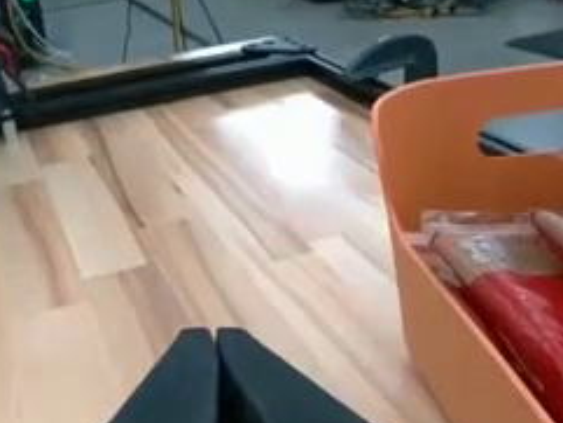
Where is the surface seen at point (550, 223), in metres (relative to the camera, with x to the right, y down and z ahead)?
(0.093, 0.004, 0.290)

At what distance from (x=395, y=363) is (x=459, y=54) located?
11.137 feet

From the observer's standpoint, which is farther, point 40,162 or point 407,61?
point 407,61

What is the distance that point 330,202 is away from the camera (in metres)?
0.53

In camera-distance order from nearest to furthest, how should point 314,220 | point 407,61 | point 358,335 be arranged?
point 358,335, point 314,220, point 407,61

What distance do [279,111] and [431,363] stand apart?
16.41 inches

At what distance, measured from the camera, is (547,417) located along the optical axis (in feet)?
0.75

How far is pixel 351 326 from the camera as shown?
0.40m

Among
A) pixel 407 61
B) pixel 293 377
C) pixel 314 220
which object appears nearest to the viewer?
pixel 293 377

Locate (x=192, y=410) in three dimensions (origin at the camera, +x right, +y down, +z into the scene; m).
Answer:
(-0.009, 0.020, 0.077)

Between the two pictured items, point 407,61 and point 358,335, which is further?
point 407,61

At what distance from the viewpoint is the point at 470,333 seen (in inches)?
10.55

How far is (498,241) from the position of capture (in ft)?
0.98

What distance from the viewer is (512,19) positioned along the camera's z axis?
409.0cm

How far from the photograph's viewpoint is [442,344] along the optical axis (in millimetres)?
308

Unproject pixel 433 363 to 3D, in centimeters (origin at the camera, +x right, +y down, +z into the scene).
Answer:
(6.1, 6.3, 32.9)

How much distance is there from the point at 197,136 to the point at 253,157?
2.98 inches

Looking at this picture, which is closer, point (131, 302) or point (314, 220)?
point (131, 302)

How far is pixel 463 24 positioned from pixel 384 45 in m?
3.58

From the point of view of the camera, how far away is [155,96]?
753mm

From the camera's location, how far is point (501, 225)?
309mm

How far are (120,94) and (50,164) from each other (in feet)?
0.48

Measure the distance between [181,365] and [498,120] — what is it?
31.2cm
